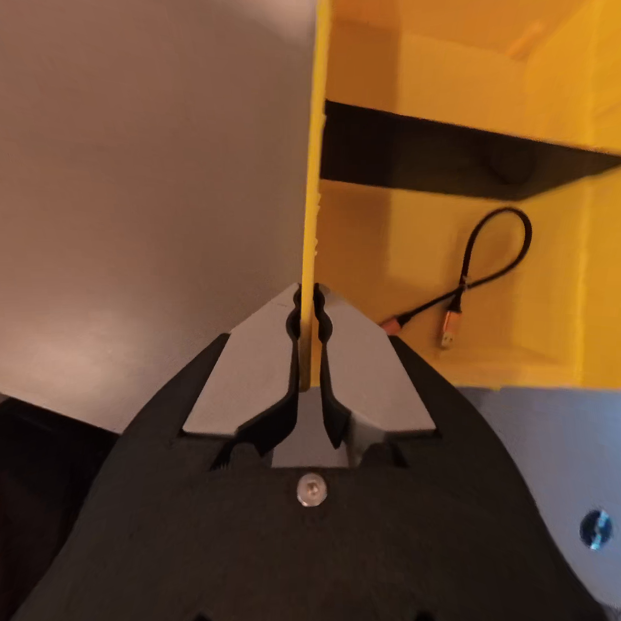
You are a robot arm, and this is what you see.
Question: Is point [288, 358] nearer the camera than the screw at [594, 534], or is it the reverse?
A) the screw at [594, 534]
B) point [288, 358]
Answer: B

